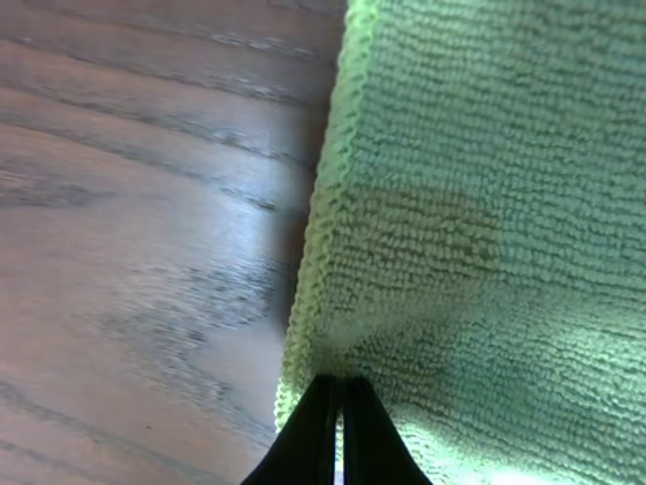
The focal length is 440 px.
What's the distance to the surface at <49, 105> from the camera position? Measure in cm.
Roughly 8.1 centimetres.
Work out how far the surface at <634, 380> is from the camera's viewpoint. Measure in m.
Roughly 0.078 metres.
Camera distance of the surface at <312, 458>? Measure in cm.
Roughly 6.1 centimetres.
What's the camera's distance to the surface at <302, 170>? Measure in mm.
Roughly 77 millimetres.
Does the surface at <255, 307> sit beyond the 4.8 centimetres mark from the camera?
Yes.
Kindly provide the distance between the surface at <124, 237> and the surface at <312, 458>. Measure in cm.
Roughly 5.7 centimetres.
